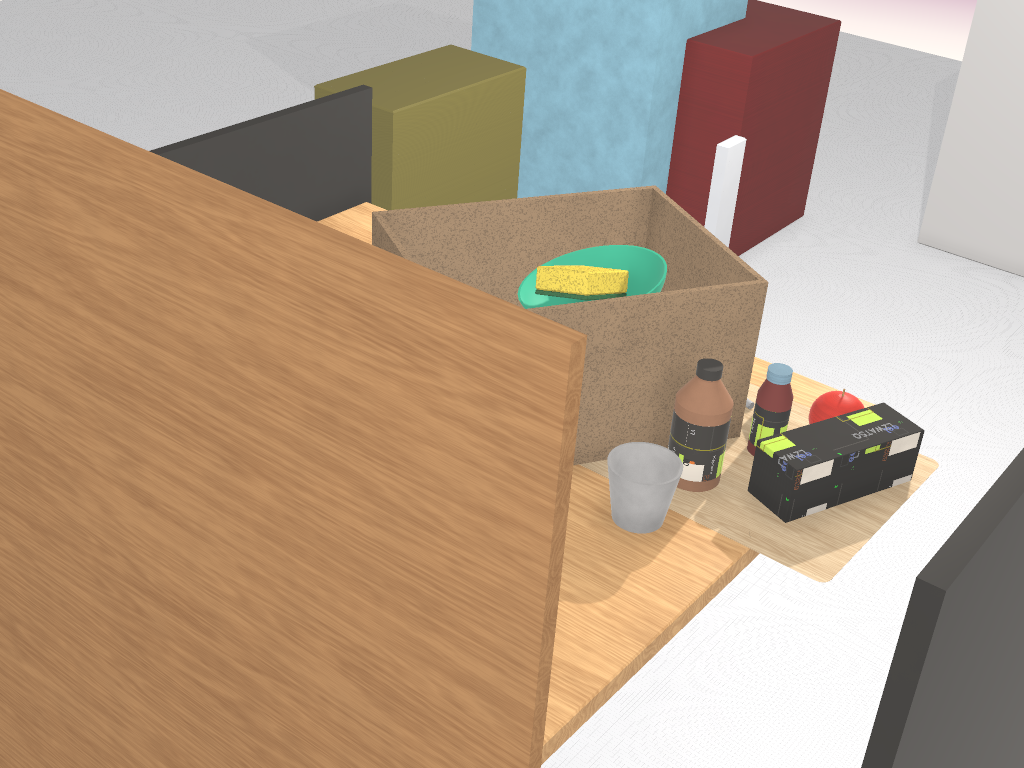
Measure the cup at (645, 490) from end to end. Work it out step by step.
Physical size ≈ 10.4 cm
Edges: (645, 442), (645, 532)
Size in pixels = 532 − 442 = 90 px
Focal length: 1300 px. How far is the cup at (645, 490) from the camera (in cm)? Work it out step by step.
Distance = focal length × physical size / size in pixels = 1300 × 10.4 / 90 = 150.2 cm
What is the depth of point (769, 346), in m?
3.414
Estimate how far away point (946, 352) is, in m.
3.449
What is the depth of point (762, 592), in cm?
255.1
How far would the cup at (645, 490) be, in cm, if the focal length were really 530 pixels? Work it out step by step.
Distance = focal length × physical size / size in pixels = 530 × 10.4 / 90 = 61.2 cm
